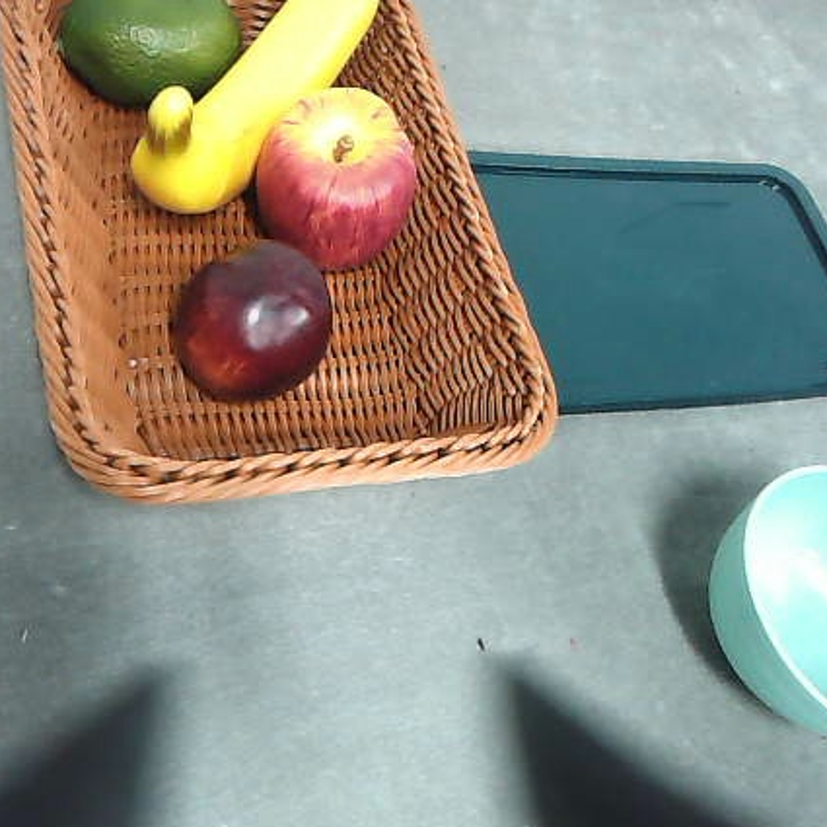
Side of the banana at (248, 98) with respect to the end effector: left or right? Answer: Left.
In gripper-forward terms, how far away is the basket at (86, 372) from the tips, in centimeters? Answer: 19.6 cm.
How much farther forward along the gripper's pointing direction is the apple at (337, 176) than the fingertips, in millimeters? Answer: 275 mm.
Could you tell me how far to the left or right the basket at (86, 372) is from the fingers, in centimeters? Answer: 8.8 cm to the left.
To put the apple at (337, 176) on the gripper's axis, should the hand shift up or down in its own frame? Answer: Up.
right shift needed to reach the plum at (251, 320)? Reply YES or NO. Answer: NO.
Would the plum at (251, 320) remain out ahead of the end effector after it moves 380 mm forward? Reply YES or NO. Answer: NO.
